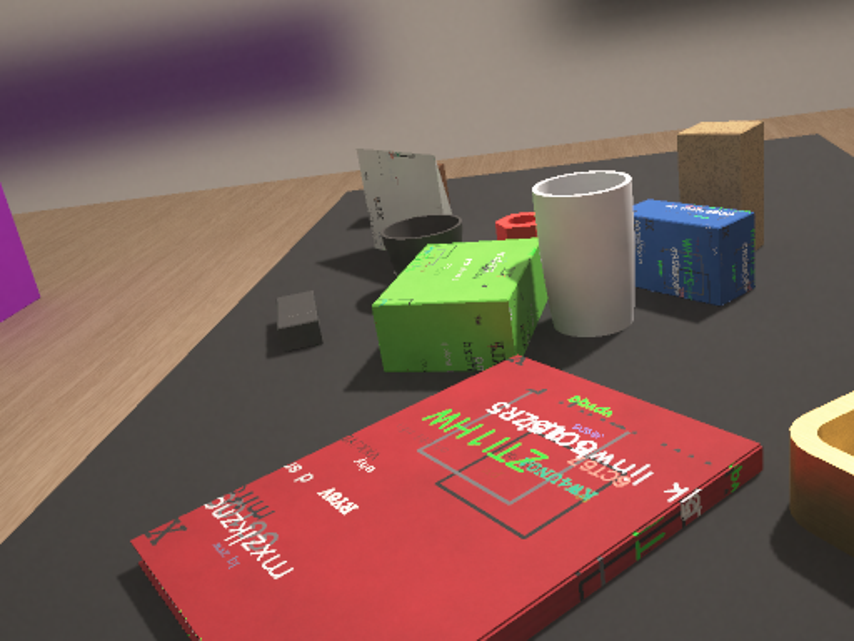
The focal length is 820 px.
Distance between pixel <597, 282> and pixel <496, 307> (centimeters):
6 cm
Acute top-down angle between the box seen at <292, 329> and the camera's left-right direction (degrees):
80 deg
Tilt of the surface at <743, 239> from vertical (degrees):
0 deg
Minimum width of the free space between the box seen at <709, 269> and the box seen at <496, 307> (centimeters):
5 cm
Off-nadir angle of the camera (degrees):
69 deg
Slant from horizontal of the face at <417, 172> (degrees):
90 deg
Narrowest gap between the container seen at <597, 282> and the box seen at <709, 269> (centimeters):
3 cm
